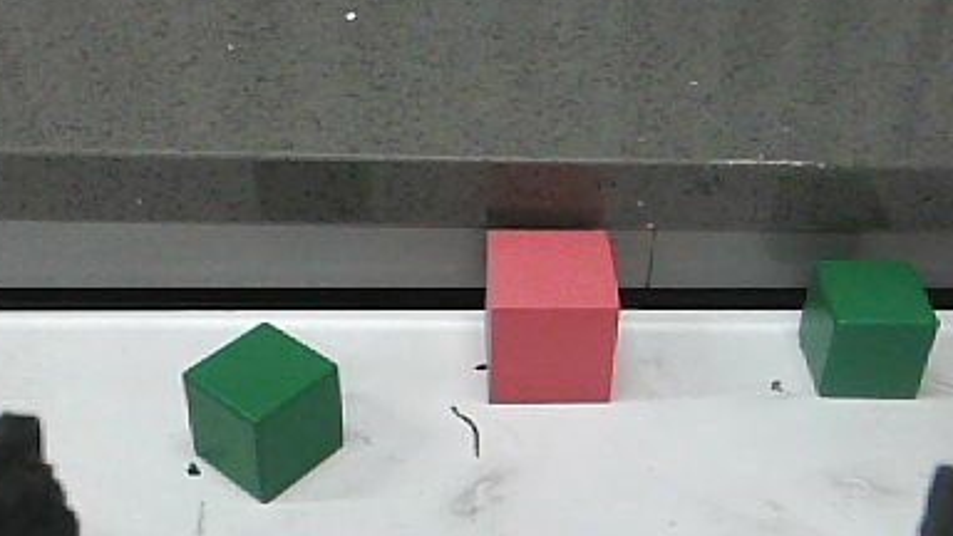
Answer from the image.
Q: If I'm looking through this camera, how far away is the green cube at <264, 413>?
[A] 234mm
[B] 1069mm
[C] 500mm
[D] 2287mm
A: C
Q: Could a parallel gripper set to 100mm close around the green cube at <264, 413>?
[A] No
[B] Yes
A: B
